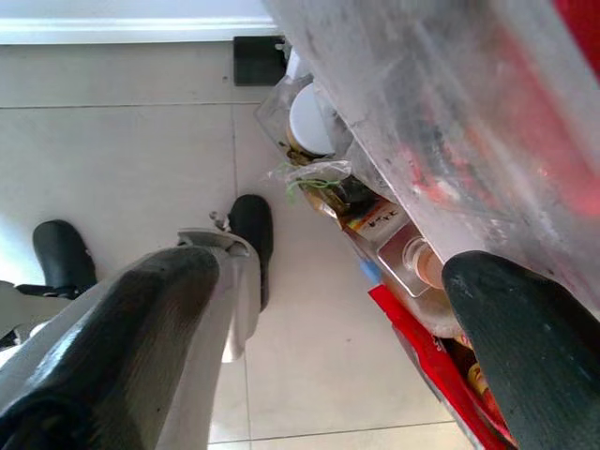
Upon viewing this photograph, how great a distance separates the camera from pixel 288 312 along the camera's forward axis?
0.646 metres

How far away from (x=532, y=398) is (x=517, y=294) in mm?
19

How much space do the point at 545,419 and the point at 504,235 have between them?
39 millimetres

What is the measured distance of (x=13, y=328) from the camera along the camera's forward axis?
409mm

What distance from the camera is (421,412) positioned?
2.233ft

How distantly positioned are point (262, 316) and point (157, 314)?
0.594m

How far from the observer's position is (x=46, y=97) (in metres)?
0.574

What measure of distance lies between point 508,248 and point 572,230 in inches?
0.66

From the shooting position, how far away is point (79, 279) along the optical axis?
58.2 cm

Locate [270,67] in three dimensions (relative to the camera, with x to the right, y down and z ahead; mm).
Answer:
(-45, -237, 578)

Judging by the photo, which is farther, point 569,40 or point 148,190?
point 148,190

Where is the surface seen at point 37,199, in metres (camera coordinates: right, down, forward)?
(-0.415, -0.034, 0.591)

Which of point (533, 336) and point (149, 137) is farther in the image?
point (149, 137)

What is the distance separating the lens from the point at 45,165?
58.6 centimetres

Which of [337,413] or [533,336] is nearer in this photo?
[533,336]

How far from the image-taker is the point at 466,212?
10.1cm

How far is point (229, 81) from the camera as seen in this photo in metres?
0.590

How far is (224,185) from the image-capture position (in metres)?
0.609

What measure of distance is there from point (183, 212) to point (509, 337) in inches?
22.99

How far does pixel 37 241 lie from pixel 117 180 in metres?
0.153

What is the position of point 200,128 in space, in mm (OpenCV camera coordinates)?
(-159, -146, 596)
